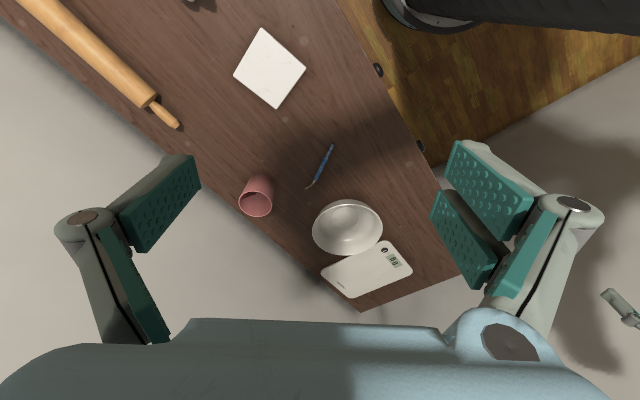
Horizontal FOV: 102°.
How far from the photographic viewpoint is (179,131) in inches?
19.82

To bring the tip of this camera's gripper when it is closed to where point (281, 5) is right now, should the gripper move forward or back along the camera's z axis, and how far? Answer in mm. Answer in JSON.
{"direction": "forward", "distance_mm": 258}

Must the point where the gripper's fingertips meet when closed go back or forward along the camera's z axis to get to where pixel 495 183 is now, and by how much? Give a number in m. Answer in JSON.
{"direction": "back", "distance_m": 0.040}

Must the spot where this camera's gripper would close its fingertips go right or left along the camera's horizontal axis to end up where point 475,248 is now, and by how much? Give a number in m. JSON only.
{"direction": "right", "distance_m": 0.061}

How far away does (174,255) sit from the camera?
0.448 meters

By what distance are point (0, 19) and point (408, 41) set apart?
1185mm

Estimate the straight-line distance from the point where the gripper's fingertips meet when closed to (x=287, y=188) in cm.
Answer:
46.1

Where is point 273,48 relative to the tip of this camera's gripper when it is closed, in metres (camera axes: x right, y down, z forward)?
(-0.074, -0.229, 0.283)

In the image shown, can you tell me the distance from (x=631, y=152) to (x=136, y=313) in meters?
1.421

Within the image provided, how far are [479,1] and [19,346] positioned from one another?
0.806 metres

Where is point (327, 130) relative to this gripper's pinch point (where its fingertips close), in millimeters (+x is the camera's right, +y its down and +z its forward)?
(15, -123, 374)

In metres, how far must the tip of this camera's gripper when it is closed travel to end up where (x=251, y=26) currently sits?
0.390

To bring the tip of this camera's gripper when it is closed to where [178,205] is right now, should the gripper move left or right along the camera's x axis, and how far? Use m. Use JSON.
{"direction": "left", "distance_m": 0.061}

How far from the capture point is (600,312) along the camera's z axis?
696 mm

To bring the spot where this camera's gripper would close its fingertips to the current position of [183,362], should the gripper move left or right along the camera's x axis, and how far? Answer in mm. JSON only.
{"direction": "left", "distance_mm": 18}

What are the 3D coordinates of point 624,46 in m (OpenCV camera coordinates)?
(1.313, -0.662, 1.120)

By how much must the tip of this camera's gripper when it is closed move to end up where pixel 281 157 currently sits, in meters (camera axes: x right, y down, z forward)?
(-0.080, -0.076, 0.408)

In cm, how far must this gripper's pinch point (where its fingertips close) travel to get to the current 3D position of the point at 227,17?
40.2

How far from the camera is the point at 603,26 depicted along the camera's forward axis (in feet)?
1.149

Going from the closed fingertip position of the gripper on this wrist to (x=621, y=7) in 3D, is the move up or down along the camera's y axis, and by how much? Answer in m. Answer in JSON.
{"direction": "up", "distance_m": 0.180}
